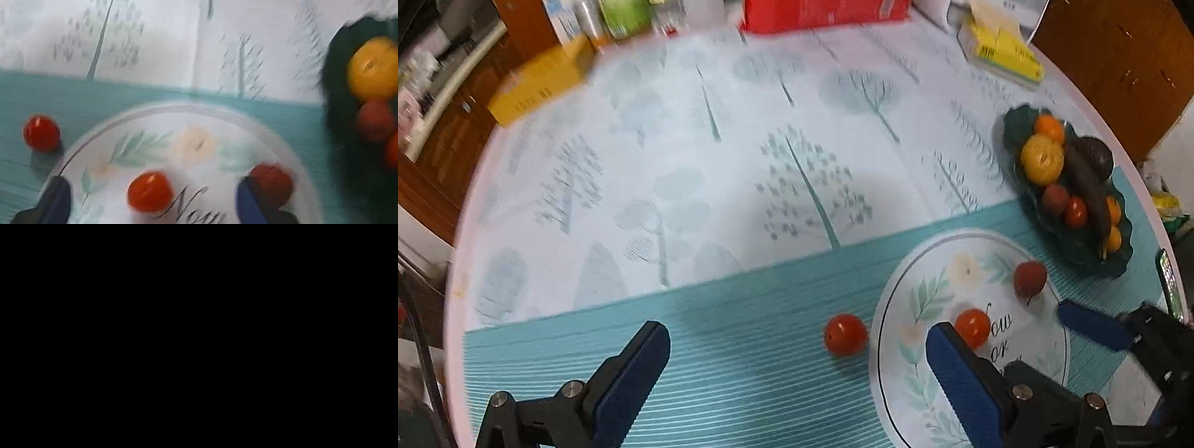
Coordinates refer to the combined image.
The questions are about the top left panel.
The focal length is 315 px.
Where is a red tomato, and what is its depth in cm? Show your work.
Position in the image: (150, 191)
Edges: (127, 192), (174, 192)
Size in the image = 174 - 127 = 47 px
Actual size ~ 2.9 cm
Depth = focal length * actual size / size in the image = 315 * 2.9 / 47 = 19.4 cm
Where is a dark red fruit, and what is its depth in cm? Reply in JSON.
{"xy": [273, 181], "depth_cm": 17.8}
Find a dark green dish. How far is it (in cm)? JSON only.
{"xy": [338, 59], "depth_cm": 22.9}
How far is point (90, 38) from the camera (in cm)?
28.6
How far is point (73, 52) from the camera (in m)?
0.28
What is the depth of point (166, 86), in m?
0.25
